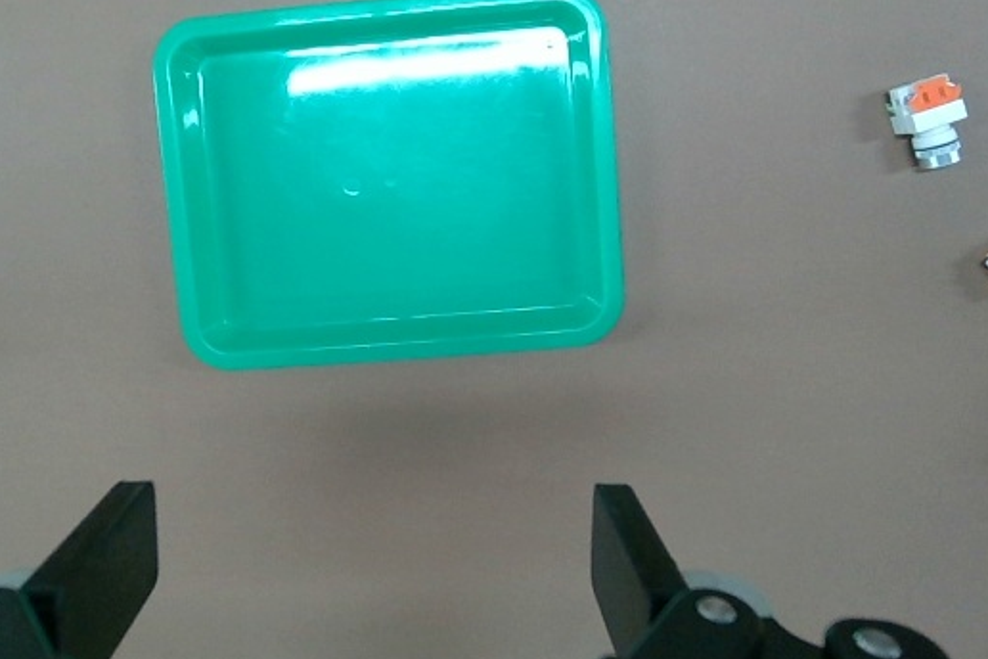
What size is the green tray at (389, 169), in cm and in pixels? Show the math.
True size ≈ 32.6 cm
Opposite edges: (169, 201), (613, 159)
Apparent size = √((613 - 169)² + (201 - 159)²) = 446 px
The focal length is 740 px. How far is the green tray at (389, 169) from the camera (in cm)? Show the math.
Depth = focal length × true size / apparent size = 740 × 32.6 / 446 = 54.1 cm
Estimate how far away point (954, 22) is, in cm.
53.9
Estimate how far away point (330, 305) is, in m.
0.579
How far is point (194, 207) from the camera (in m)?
0.558
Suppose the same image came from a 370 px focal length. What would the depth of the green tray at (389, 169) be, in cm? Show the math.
Depth = focal length × true size / apparent size = 370 × 32.6 / 446 = 27.0 cm
